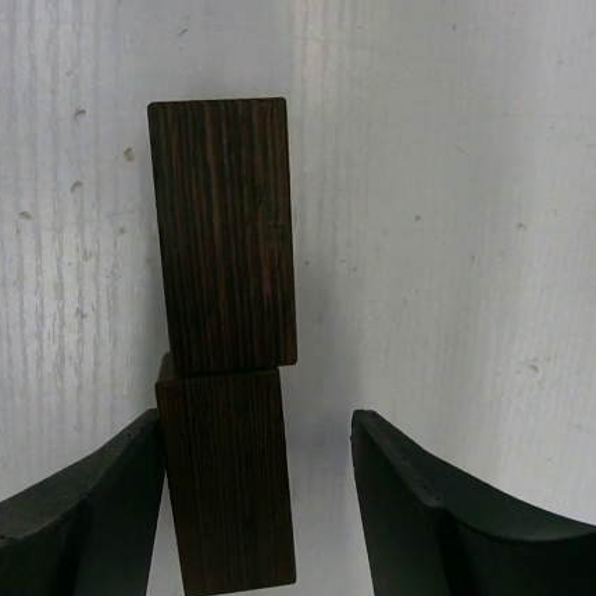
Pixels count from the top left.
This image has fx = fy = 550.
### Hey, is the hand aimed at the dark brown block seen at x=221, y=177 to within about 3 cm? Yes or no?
No.

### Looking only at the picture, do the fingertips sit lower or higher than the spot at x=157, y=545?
Higher.

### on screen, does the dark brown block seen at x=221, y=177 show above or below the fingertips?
Above.

